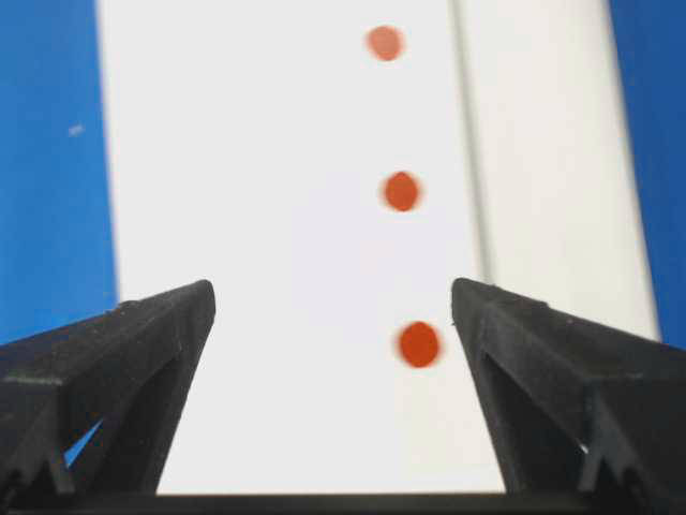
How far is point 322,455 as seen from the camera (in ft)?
0.933

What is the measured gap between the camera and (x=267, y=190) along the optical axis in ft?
0.984

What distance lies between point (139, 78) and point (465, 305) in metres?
0.212

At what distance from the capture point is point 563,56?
32.2 cm

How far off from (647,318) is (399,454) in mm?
126

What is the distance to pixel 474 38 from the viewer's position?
31.9 centimetres

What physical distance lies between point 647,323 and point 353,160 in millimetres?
148

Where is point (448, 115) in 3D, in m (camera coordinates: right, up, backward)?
(0.049, 0.068, -0.311)

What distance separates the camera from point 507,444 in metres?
0.131

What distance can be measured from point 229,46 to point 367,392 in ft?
0.531

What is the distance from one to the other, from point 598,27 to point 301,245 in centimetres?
17.4

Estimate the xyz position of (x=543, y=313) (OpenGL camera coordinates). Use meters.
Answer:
(0.036, -0.008, -0.121)

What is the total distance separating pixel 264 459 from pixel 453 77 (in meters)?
0.186

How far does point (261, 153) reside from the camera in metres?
0.302

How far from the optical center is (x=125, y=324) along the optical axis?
116 mm

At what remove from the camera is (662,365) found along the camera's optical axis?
0.310ft

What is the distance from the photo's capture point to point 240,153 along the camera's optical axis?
0.302 m

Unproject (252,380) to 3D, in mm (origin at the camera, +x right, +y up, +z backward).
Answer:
(-36, -47, -288)
